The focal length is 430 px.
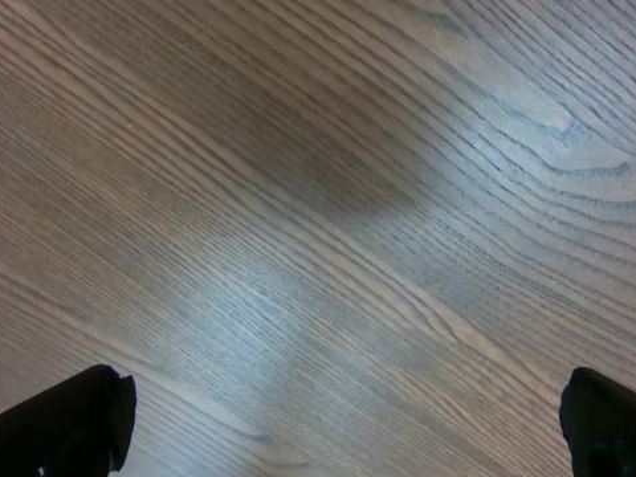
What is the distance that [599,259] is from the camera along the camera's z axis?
23.6cm

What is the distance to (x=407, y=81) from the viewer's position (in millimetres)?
222

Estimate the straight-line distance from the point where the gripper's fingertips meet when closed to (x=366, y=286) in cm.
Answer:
17.1

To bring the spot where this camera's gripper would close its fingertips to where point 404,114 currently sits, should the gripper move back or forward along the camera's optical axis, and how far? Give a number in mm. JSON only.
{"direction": "forward", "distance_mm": 132}

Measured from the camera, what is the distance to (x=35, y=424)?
0.074 meters

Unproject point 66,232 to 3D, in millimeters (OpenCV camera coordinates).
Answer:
(-163, -4, 283)

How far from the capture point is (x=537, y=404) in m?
0.273

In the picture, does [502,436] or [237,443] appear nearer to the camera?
[502,436]

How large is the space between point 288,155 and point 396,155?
0.199 ft

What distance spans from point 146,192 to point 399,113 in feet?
0.516

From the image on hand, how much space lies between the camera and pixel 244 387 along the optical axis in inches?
11.95

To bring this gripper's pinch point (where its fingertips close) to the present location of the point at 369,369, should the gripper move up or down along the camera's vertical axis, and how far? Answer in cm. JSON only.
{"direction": "down", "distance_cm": 5.2}

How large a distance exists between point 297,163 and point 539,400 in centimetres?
21.6

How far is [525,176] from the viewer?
22.8 cm

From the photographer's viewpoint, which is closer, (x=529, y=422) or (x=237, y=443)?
(x=529, y=422)

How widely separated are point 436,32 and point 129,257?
226 mm

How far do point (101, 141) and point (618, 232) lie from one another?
30.0 cm

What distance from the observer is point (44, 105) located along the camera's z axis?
0.843ft

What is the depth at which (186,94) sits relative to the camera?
24.2 centimetres

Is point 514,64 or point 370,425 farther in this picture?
point 370,425

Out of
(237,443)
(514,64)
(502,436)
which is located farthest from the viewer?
(237,443)

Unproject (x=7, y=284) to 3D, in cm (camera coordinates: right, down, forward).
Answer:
(-21.7, 3.2, 30.5)

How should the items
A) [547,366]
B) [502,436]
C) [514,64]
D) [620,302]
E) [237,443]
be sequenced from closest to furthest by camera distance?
[514,64] → [620,302] → [547,366] → [502,436] → [237,443]

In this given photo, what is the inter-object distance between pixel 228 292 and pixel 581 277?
8.37 inches

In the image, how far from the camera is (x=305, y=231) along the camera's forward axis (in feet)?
0.847

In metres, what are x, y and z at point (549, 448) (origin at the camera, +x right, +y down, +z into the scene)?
(0.156, 0.142, 0.283)

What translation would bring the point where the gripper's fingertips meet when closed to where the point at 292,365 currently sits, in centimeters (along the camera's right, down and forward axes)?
(-1.9, 5.1, 19.6)
